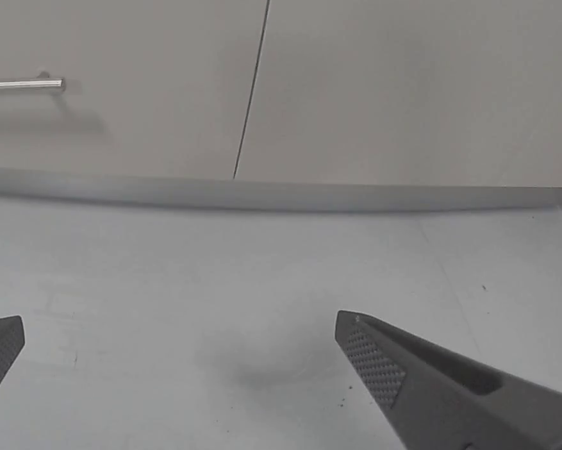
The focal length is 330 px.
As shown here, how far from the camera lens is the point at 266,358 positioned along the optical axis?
353 mm

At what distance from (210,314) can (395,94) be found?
0.953 ft

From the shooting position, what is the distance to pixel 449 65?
0.286 meters

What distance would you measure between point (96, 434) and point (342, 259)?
0.349m

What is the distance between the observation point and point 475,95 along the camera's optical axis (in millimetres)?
323

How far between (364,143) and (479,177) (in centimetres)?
20.7

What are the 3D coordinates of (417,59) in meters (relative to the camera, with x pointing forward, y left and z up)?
(0.274, -0.128, 0.137)

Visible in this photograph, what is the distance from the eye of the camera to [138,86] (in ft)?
0.769

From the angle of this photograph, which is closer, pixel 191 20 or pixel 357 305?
pixel 191 20

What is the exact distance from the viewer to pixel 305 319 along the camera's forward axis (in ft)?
1.296

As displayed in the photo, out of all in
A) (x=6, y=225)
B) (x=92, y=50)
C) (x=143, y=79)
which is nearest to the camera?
(x=92, y=50)

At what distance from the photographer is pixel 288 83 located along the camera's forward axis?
0.872 feet

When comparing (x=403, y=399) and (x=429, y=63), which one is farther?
(x=429, y=63)

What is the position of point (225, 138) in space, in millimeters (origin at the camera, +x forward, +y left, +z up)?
(297, 49, 79)

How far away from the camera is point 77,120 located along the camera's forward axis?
0.243m

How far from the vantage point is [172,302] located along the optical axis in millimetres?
358

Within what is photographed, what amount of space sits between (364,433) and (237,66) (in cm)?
36.7

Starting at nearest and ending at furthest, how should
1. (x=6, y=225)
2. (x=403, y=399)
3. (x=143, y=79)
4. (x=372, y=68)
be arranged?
(x=403, y=399), (x=143, y=79), (x=372, y=68), (x=6, y=225)

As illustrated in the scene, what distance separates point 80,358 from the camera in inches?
11.30

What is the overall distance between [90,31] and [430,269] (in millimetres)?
514

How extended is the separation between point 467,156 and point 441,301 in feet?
0.636

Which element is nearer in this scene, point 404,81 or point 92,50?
point 92,50

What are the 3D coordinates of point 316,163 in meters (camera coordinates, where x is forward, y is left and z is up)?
(0.347, -0.038, 0.062)
